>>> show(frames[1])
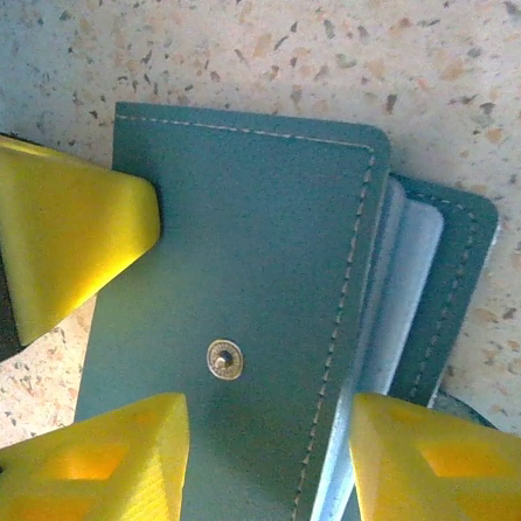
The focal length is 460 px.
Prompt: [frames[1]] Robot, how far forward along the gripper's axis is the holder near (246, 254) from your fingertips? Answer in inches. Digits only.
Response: 0.6

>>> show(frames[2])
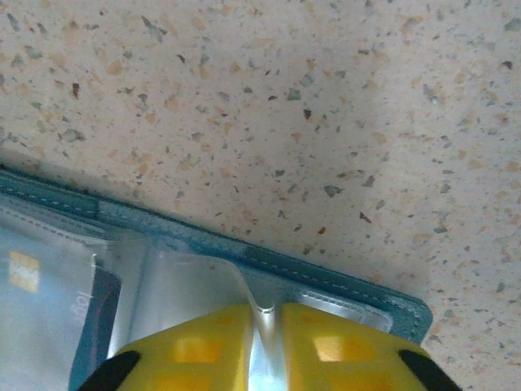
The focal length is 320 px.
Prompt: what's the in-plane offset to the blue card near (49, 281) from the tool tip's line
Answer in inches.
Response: left: 2.2; up: 0.6

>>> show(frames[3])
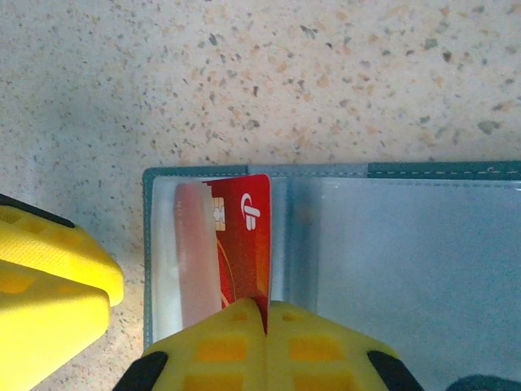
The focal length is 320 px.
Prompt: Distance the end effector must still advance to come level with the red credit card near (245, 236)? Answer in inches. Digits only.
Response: 0.5

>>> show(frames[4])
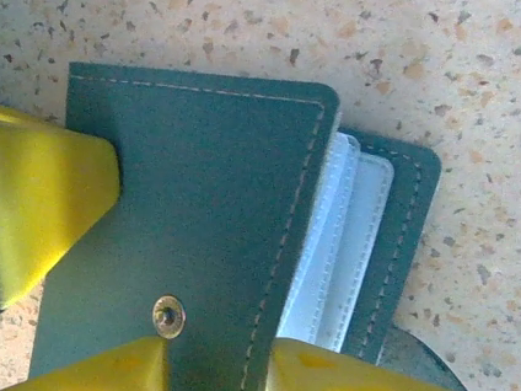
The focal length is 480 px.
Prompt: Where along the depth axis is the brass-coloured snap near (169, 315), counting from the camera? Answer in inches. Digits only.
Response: 4.1

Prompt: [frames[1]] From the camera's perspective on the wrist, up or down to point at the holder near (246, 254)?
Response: up

